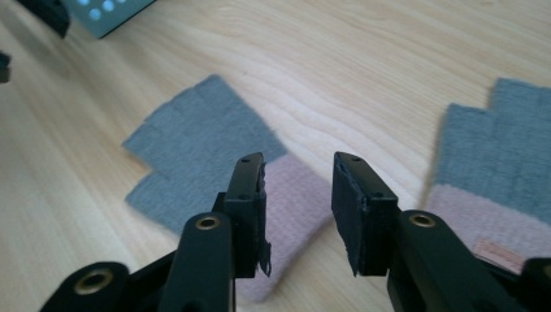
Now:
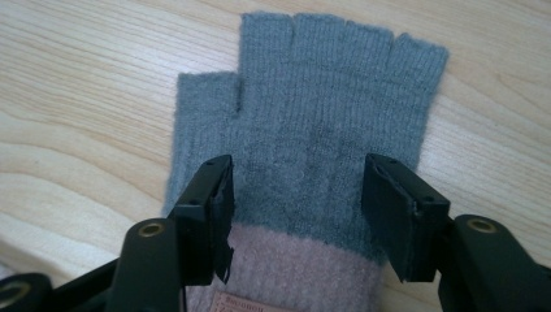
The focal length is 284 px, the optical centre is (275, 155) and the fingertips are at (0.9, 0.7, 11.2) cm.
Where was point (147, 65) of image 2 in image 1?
[415, 92]
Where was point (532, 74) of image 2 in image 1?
out of view
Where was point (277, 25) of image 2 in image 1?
[528, 91]
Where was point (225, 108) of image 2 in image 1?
[483, 132]
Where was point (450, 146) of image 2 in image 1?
out of view
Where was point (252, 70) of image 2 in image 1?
[505, 114]
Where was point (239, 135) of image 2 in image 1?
[491, 151]
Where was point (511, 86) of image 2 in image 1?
out of view
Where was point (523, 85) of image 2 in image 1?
out of view
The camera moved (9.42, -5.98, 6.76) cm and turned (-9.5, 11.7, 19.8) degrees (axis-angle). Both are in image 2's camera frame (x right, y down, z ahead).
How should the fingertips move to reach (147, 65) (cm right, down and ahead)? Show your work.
In image 1: (415, 92)
Lens distortion: small
Corrected for the turn = (415, 92) rotated by (9.5, -11.7, -19.8) degrees = (319, 12)
Parallax in x = 319 - 147 = 172 px
Pixels from centre = 319 - 275 = 44 px
Depth = (focal length × move right - pixels from centre × move ahead) / parallax = (284 × 9.42 - 44 × 6.76) / 172 = (2675.28 - 297.44) / 172 = 2377.84 / 172 = 13.8 cm
Right of the camera = (x - centre x) × depth / focal length = (147 - 275) × 13.8 / 284 = -6.2 cm
Down from the camera = (y - centre y) × depth / focal length = (65 - 155) × 13.8 / 284 = -4.4 cm
Offset = (right, down, depth) - fingertips = (-6.2, -4.4, 13.8) - (0.9, 0.7, 11.2) = (-7.1, -5.1, 2.6) cm
If I closed now, would that point be between the fingertips? no
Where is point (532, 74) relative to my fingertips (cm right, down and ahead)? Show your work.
In image 1: out of view, so can't triangulate
Depth by eye ≈ 13.0 cm
Right of the camera ≈ 11.9 cm
Down from the camera ≈ -3.8 cm
Offset = (right, down, depth) - fingertips = (11.9, -3.8, 13.0) - (0.9, 0.7, 11.2) = (11.0, -4.5, 1.8) cm
If I closed now, would that point be between the fingertips? no
